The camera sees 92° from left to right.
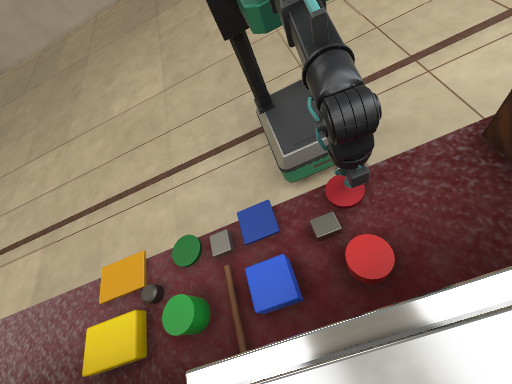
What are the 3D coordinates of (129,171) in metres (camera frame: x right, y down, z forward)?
(-1.036, -0.168, 2.014)

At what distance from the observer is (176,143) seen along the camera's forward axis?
197.5cm

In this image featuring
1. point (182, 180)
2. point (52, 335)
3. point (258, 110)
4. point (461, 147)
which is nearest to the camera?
point (461, 147)

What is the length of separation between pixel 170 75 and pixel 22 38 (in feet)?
13.145

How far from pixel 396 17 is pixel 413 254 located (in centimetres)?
207.8

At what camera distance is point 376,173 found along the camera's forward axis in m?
0.508

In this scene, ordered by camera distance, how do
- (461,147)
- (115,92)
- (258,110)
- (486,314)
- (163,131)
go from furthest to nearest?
(115,92) → (163,131) → (258,110) → (461,147) → (486,314)

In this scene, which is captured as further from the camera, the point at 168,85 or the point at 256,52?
the point at 168,85

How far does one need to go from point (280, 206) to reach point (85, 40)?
4.992m

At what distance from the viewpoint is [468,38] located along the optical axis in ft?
4.904

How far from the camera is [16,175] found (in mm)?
2635

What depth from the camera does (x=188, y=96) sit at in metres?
2.222

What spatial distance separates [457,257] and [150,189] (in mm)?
1819

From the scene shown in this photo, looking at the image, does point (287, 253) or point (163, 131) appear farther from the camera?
point (163, 131)

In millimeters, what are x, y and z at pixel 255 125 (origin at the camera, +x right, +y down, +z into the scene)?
(-4, -478, 1768)

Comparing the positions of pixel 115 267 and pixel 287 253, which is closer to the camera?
pixel 287 253

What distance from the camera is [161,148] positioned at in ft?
6.597

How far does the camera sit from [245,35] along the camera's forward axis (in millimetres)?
1089

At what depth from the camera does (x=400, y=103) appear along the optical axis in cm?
144.7

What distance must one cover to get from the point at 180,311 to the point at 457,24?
2225 millimetres

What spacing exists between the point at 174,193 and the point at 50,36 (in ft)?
16.250

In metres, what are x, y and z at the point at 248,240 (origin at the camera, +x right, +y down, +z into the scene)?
(-0.016, 0.104, 0.526)

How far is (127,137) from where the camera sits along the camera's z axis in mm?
2251
